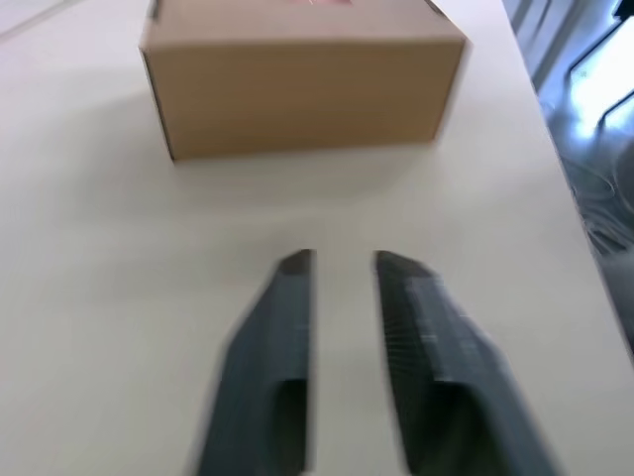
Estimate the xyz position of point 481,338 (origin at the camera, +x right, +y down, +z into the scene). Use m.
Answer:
(0.028, 0.017, 0.064)

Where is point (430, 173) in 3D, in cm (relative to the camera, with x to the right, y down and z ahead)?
(6.1, -3.6, 20.6)

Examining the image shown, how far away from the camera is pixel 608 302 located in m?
0.157

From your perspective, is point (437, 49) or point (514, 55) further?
point (514, 55)

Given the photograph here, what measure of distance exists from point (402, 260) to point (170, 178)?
0.150 metres

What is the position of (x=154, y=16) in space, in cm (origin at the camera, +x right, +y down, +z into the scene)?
(-7.7, -10.6, 18.1)

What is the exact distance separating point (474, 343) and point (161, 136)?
207 millimetres

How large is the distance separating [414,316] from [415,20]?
0.171 m

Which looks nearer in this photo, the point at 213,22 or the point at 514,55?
the point at 213,22

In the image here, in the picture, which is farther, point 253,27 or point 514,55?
point 514,55

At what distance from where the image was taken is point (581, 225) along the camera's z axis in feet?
0.608

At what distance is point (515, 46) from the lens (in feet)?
1.031

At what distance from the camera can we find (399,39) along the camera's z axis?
17.0 cm

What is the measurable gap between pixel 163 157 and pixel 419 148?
0.141 meters

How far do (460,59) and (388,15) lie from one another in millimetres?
41

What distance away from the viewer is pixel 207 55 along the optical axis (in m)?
0.163

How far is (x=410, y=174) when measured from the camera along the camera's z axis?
8.06 inches

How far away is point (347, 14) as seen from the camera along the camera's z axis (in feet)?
0.606

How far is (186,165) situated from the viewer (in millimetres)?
205

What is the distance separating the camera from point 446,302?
0.230ft

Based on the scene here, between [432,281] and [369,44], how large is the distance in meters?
0.132
